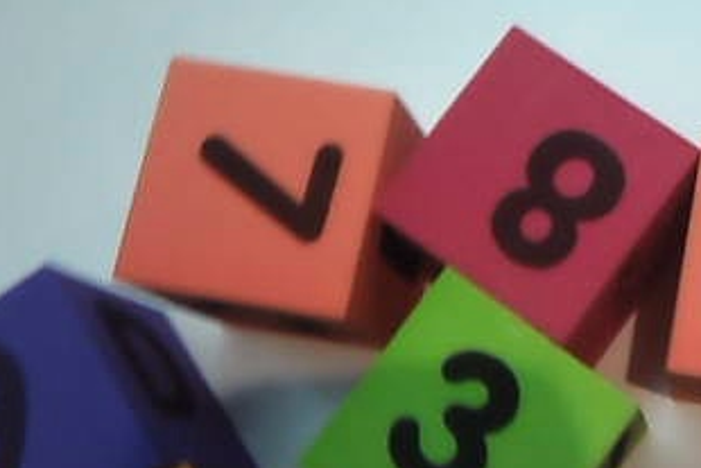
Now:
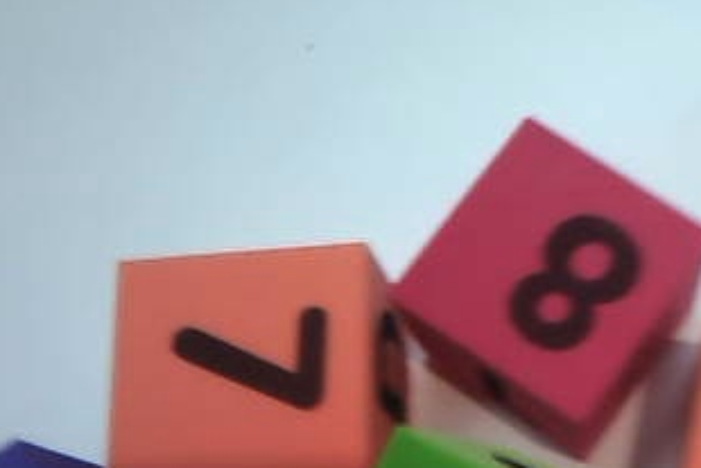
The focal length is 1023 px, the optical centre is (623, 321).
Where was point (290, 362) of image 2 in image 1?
[300, 195]
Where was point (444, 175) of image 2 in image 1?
[461, 21]
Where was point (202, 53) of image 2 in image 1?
out of view
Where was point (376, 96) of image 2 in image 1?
out of view
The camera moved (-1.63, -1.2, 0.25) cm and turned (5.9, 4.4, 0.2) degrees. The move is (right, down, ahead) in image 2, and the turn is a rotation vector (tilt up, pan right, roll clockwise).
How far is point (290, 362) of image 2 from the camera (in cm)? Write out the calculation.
Match in image 1: (300, 195)
Lens distortion: small
Without the rotation = (300, 195) rotated by (-5.9, -4.4, -0.2) degrees = (214, 300)
Disparity in x = 214 − 290 = -76 px
Pixels from centre = 214 − 623 = -409 px
Depth = (focal length × move right − pixels from centre × move ahead) ÷ disparity = (1023 × (-1.63) − (-409) × 0.25) ÷ (-76) = (-1667.49 − (-102.25)) ÷ (-76) = -1565.24 ÷ (-76) = 20.6 cm
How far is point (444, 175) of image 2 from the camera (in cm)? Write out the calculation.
Match in image 1: (461, 21)
Lens distortion: small
Without the rotation = (461, 21) rotated by (-5.9, -4.4, -0.2) degrees = (383, 130)
Disparity in x = 383 − 444 = -61 px
Pixels from centre = 383 − 623 = -240 px
Depth = (focal length × move right − pixels from centre × move ahead) ÷ disparity = (1023 × (-1.63) − (-240) × 0.25) ÷ (-61) = (-1667.49 − (-60)) ÷ (-61) = -1607.49 ÷ (-61) = 26.4 cm
